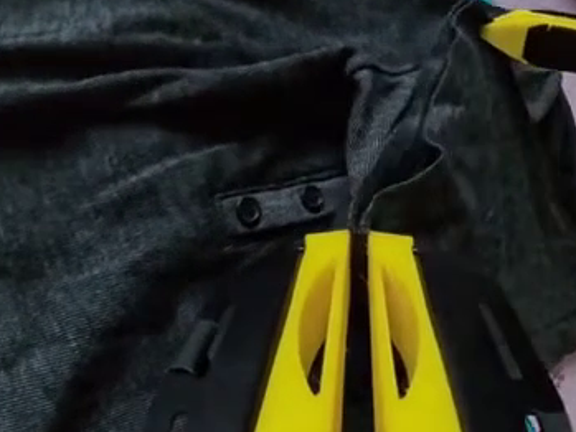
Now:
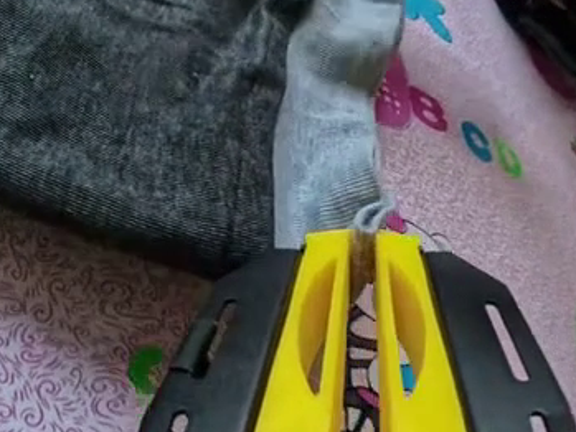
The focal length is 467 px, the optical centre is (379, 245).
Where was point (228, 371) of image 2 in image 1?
on the gripper
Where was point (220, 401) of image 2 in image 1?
on the gripper
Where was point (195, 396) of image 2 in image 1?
on the gripper
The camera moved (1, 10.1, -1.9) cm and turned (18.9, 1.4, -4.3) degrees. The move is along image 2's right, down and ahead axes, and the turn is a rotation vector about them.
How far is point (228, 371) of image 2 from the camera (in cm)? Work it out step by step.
Match in image 1: it moves with the camera, so can't triangulate
Depth ≈ 8.1 cm
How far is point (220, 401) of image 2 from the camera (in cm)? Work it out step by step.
Match in image 1: it moves with the camera, so can't triangulate
Depth ≈ 7.6 cm
